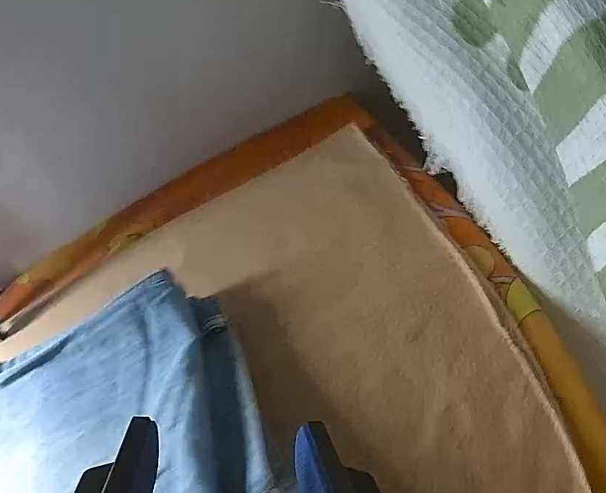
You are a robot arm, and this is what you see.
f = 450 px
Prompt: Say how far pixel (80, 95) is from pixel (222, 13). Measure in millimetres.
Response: approximately 153 millimetres

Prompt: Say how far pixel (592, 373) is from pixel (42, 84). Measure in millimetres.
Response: approximately 477 millimetres

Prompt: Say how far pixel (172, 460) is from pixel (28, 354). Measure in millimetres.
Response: approximately 204 millimetres

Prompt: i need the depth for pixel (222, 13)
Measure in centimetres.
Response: approximately 36.8 centimetres

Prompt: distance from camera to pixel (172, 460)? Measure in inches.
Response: approximately 7.6 inches

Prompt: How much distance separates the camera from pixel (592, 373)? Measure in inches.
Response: approximately 7.9 inches

